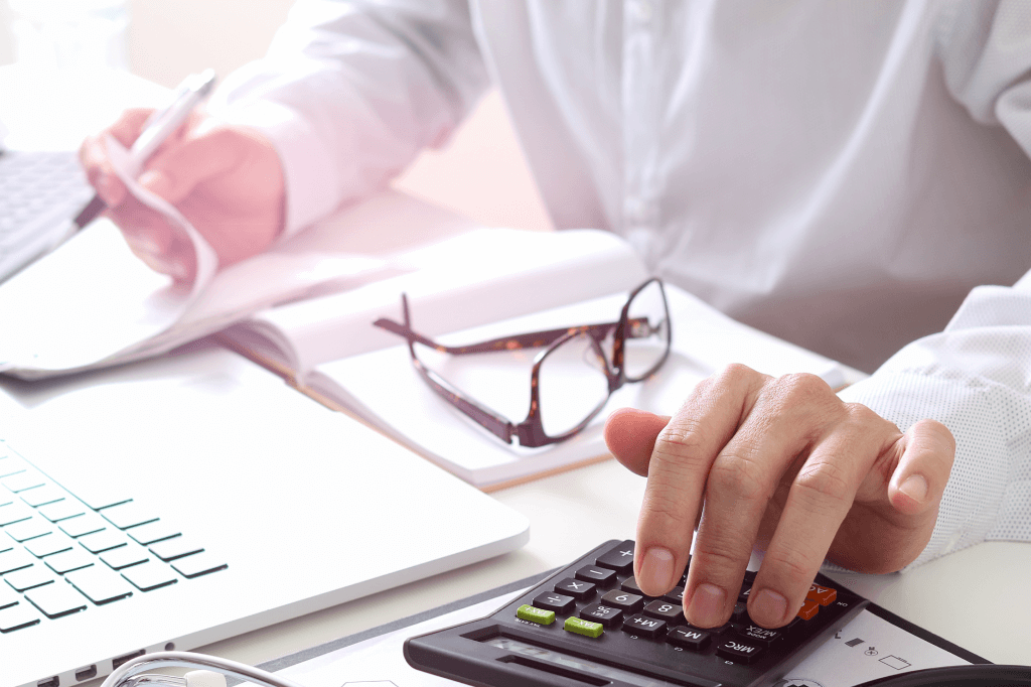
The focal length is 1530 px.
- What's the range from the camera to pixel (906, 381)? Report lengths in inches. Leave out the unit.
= 24.7
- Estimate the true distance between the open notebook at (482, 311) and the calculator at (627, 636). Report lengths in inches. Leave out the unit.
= 11.2
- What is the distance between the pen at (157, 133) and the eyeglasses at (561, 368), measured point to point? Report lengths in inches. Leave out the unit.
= 10.5
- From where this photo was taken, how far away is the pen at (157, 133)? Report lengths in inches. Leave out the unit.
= 32.3
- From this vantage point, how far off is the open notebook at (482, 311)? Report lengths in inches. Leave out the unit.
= 30.5
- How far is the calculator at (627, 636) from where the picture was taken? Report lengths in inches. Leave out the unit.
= 20.5
